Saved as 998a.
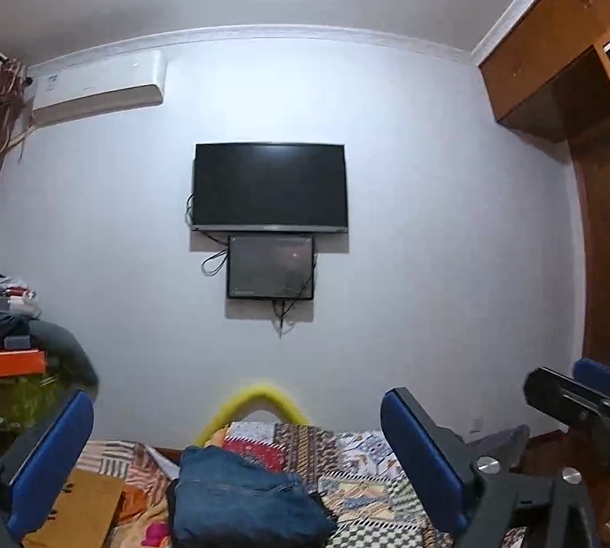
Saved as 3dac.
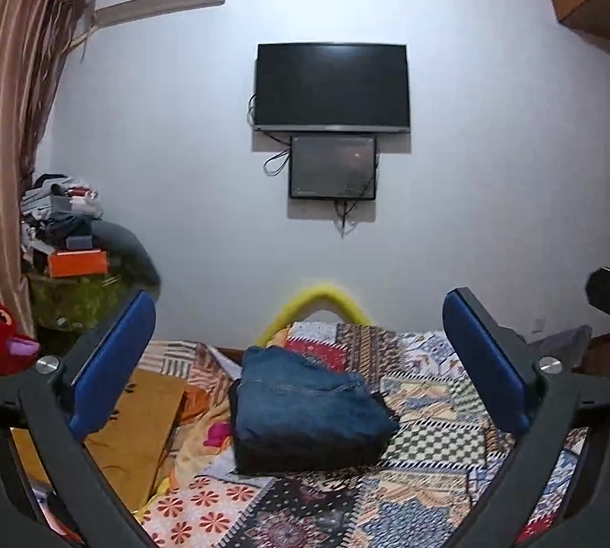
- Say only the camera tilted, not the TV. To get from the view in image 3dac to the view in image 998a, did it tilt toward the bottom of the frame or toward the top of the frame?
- Toward the top of the frame.
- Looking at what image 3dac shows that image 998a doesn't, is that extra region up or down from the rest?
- Down.
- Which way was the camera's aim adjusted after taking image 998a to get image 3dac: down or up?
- Down.
